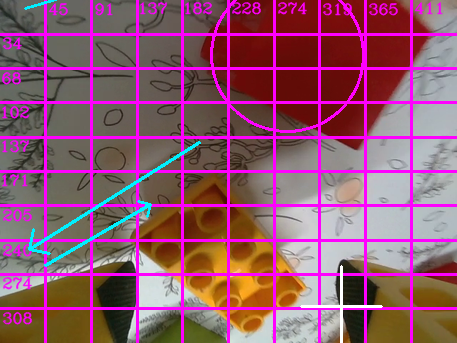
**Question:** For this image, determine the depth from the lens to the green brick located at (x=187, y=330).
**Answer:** 120mm.

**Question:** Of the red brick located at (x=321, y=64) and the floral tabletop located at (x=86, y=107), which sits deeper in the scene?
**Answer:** The floral tabletop.

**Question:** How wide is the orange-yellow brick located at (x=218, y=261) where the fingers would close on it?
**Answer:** 29mm.

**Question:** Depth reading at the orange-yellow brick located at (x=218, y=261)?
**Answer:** 90mm.

